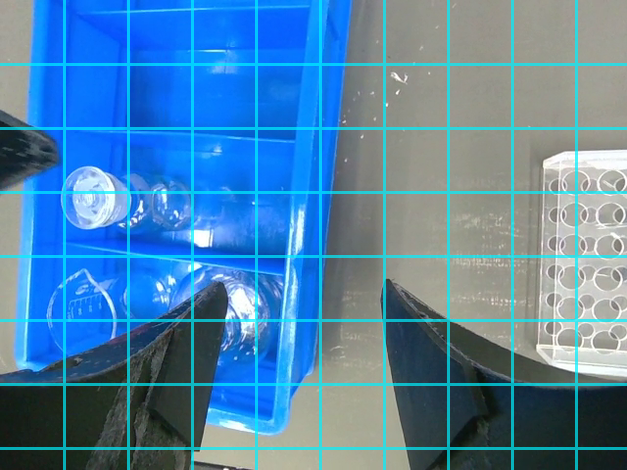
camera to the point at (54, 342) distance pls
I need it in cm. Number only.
27.5
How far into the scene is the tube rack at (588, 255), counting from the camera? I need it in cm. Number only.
25.4
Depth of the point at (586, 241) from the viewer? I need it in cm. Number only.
25.4
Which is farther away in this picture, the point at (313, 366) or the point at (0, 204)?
point at (0, 204)
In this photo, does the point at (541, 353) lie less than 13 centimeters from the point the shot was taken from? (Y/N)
N
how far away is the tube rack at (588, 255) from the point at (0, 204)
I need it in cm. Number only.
50.1
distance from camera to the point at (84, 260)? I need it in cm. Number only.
29.6
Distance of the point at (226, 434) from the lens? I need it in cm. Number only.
32.0
